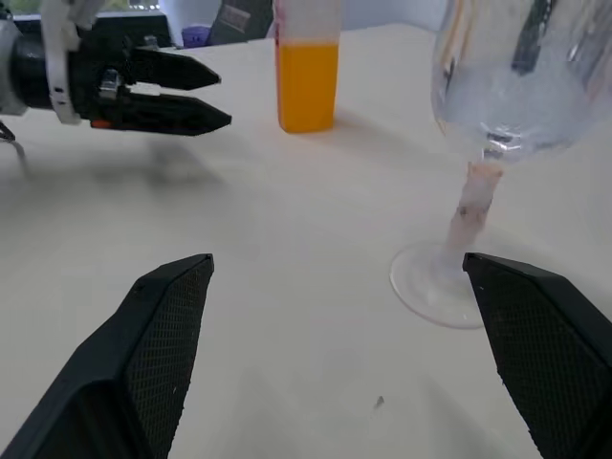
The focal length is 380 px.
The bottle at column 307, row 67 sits 33.5 cm from the camera.
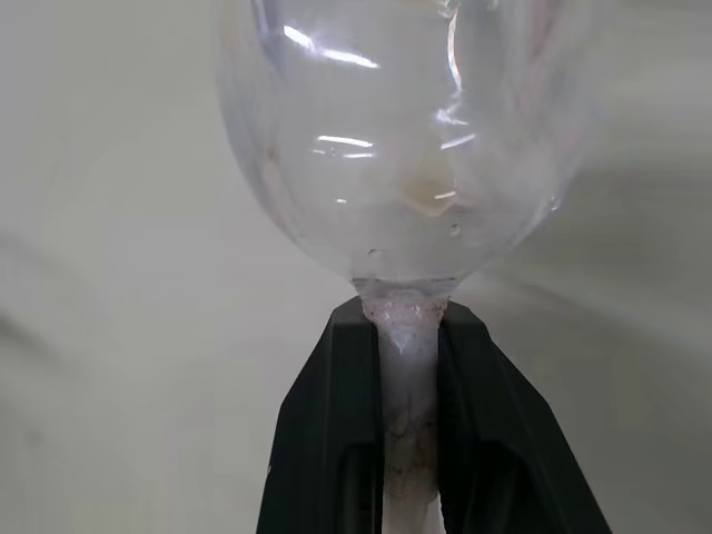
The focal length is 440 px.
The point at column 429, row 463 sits 7.4 cm from the camera.
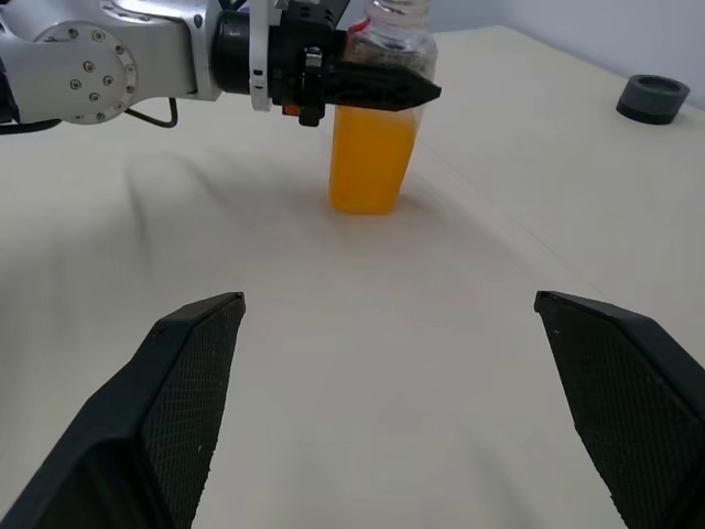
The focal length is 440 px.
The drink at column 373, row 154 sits 30.0 cm from the camera.
